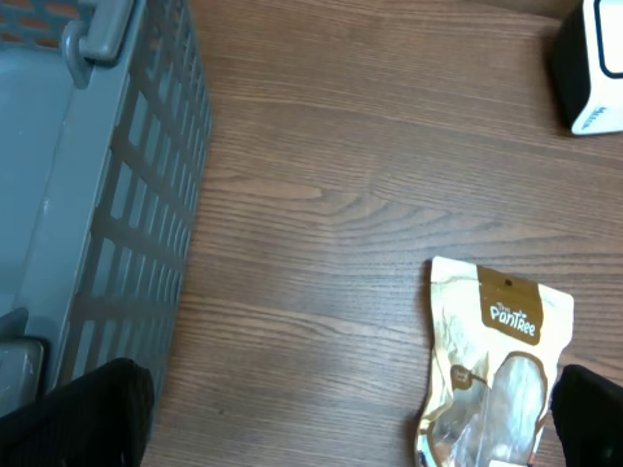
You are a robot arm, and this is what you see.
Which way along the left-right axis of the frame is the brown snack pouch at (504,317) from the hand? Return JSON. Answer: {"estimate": "right"}
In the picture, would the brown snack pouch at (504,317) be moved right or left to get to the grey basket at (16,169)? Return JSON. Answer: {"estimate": "left"}
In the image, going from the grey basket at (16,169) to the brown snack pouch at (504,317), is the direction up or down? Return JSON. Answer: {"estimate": "down"}
